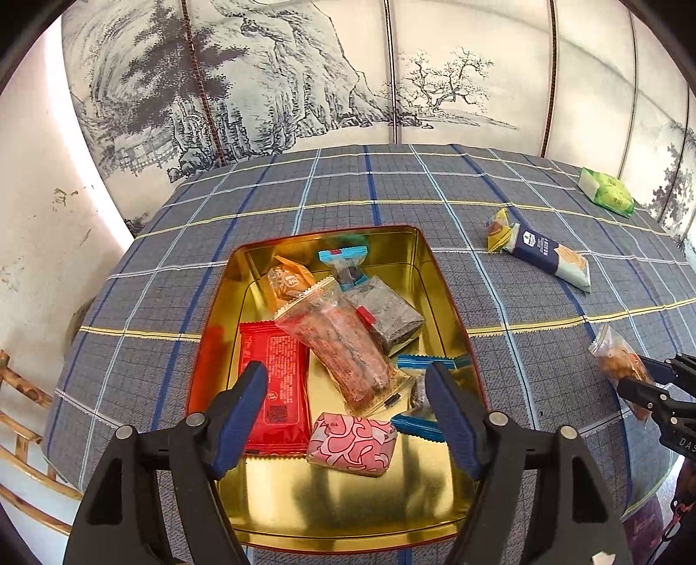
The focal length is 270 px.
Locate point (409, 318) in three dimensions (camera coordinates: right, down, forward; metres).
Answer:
(0.046, 0.017, 0.192)

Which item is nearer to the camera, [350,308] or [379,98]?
[350,308]

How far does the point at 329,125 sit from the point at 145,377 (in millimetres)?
691

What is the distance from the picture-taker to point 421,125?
1.998 ft

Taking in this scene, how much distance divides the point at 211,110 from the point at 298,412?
2.464 feet

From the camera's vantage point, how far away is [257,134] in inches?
23.88

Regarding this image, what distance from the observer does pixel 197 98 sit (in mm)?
483

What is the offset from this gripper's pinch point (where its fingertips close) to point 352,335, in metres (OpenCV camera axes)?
(0.004, -0.007, 0.054)

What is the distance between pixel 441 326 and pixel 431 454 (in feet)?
0.318

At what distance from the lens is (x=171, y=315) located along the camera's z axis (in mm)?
253

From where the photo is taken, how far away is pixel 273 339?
0.670 feet

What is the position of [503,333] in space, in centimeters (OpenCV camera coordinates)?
(13.7, 3.3, 20.4)

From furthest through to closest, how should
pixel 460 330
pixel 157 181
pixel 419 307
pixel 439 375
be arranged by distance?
pixel 157 181 > pixel 419 307 > pixel 460 330 > pixel 439 375

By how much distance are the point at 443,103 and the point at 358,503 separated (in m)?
0.815

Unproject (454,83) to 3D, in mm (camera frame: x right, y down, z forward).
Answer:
(288, -564, 500)

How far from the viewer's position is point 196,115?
0.521m

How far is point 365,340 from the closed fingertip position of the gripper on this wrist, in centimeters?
5.7

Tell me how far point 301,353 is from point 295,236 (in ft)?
0.346

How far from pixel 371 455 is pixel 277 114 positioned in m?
0.743

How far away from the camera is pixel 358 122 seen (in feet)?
1.997

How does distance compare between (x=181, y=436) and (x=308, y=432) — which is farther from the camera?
(x=308, y=432)

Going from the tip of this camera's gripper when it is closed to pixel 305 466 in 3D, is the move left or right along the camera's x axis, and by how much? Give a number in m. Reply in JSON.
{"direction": "left", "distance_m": 0.027}

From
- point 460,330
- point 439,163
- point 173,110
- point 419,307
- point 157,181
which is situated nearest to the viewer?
point 460,330

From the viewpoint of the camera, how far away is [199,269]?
30.0 centimetres

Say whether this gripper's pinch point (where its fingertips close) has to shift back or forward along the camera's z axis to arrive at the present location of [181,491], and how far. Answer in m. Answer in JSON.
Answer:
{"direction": "back", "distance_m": 0.089}

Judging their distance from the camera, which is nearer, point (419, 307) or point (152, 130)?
point (419, 307)

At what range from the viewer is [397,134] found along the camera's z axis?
2.086 ft
